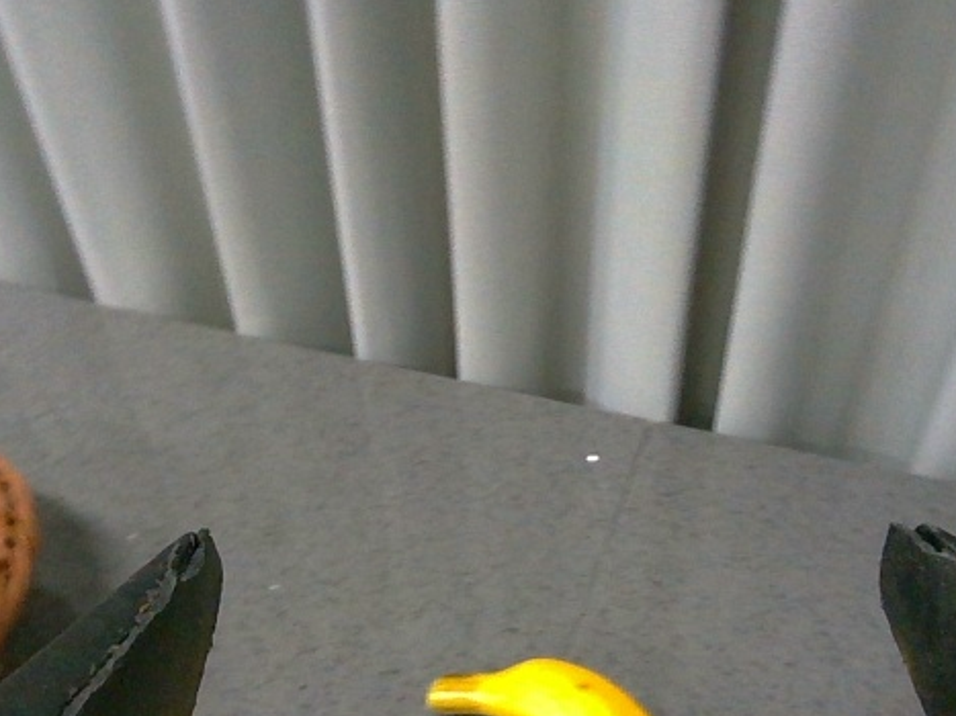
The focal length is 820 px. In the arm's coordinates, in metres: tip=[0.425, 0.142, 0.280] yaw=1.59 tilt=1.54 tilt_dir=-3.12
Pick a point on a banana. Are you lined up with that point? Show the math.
Banana: at (563, 704)
Where the gripper would land, going straight down: below the image
Offset right in the image ≈ 0.021 m
Offset up in the image ≈ 0.133 m
Image right, in the arm's axes = (cos(yaw), sin(yaw)) = (cos(1.59), sin(1.59)) = (-0.019, 1.000)
Image up, in the arm's axes = (-sin(yaw), cos(yaw)) = (-1.000, -0.019)
Move = offset right * image right + offset up * image up = 0.021 * (-0.019, 1.000) + 0.133 * (-1.000, -0.019) = (-0.133, 0.018) m
New position = tip + move = (0.425, 0.142) + (-0.133, 0.018) = (0.292, 0.160) m
Distance to move = sqrt((-0.133)^2 + 0.018^2) = 0.134 m
Lined up (within 0.02 m)? 0.134 >= 0.02, so no
